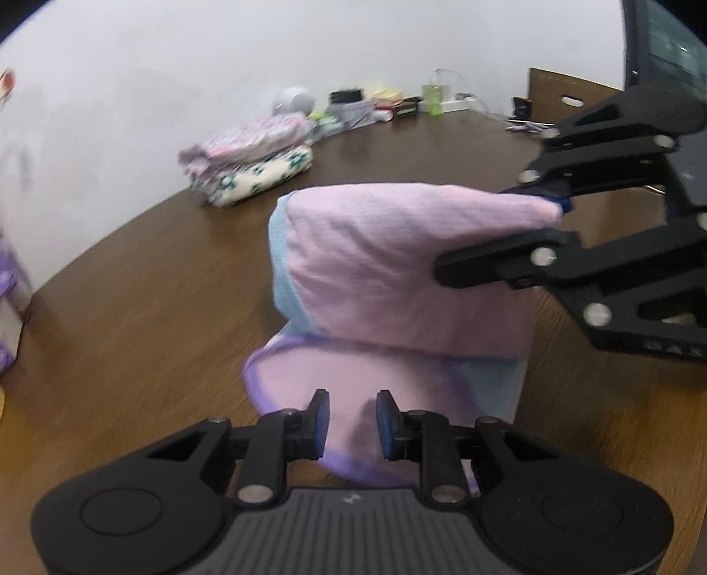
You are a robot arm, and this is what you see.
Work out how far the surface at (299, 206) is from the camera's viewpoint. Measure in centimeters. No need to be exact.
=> about 16 cm
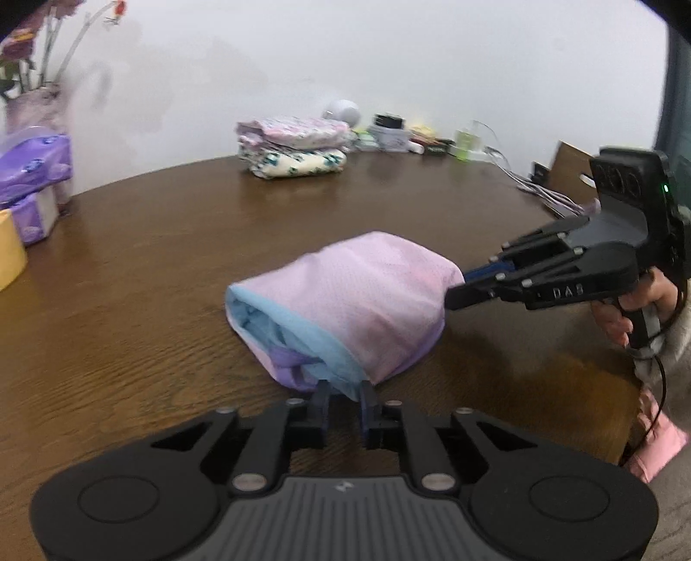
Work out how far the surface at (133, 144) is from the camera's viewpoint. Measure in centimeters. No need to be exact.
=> about 48 cm
